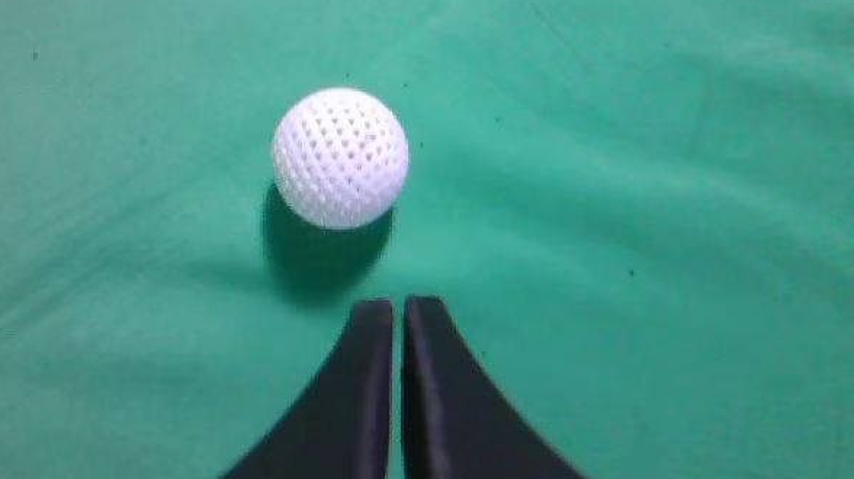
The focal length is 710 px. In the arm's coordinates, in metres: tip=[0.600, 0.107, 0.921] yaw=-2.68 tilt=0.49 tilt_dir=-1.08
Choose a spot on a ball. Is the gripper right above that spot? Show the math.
Ball: pixel (339, 141)
Spot straight below the gripper: (401, 305)
Error right in the image ≈ -0.017 m
Error up in the image ≈ 0.046 m
Image right, in the arm's axes = (cos(yaw), sin(yaw)) = (cos(-2.68), sin(-2.68)) = (-0.895, -0.445)
Image up, in the arm's axes = (-sin(yaw), cos(yaw)) = (0.445, -0.895)
Move = error right × image right + error up × image up = -0.017 × (-0.895, -0.445) + 0.046 × (0.445, -0.895) = (0.036, -0.034) m
Goal = tip + move = (0.600, 0.107) + (0.036, -0.034) = (0.636, 0.073) m
Distance to move = √(0.036² + (-0.034)²) = 0.050 m
Lined up (within 0.02 m)? 0.050 ≥ 0.02, so no
